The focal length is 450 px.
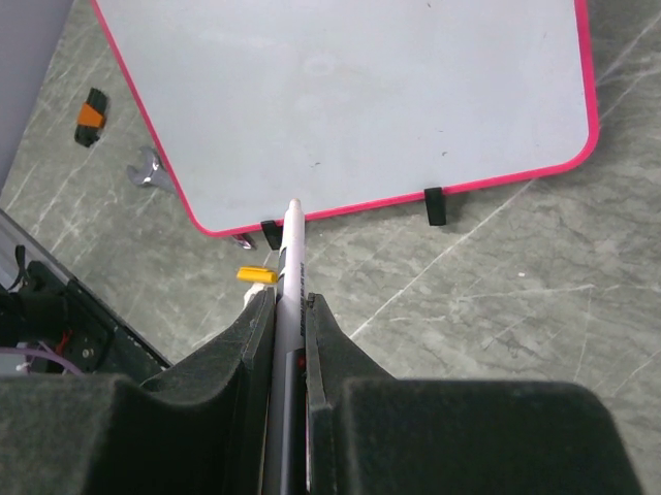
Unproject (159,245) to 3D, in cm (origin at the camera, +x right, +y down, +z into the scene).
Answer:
(-20.0, -0.2, 51.2)

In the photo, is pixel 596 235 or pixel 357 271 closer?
pixel 596 235

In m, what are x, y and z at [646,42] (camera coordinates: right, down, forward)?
(0.223, -0.145, 0.325)

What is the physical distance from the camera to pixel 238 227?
1.418 ft

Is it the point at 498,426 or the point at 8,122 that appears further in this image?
the point at 8,122

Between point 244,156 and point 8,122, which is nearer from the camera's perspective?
point 244,156

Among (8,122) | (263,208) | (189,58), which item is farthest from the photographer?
(8,122)

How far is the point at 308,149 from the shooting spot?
1.210 feet

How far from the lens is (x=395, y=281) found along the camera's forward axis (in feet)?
1.27

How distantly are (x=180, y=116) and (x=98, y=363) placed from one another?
1.069 feet

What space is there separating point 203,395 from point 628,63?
0.38 m

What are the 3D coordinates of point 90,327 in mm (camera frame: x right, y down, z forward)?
(-297, 99, 536)

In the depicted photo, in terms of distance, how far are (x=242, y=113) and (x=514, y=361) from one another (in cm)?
29.1

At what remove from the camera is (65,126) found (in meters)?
0.62

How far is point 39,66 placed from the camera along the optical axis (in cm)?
66.0

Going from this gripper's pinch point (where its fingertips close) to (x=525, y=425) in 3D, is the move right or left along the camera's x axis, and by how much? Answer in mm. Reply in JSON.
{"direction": "right", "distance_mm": 27}

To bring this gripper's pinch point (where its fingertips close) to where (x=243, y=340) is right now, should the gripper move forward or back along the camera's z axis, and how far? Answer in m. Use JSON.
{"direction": "back", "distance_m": 0.051}

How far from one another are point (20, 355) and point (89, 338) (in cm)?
15.5

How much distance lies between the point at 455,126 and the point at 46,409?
1.078 ft

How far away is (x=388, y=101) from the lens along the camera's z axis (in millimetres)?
330

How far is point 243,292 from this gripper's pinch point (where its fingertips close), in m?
0.32

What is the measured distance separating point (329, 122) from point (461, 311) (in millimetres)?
182

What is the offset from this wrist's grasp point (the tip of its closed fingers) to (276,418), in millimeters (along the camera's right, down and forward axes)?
(1, 21, -46)

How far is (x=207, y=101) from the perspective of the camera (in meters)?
0.38

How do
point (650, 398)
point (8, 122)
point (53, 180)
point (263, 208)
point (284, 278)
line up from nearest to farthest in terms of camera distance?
point (284, 278) → point (650, 398) → point (263, 208) → point (53, 180) → point (8, 122)

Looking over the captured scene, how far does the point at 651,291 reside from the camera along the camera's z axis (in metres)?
0.31

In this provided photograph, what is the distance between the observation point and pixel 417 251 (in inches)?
14.99
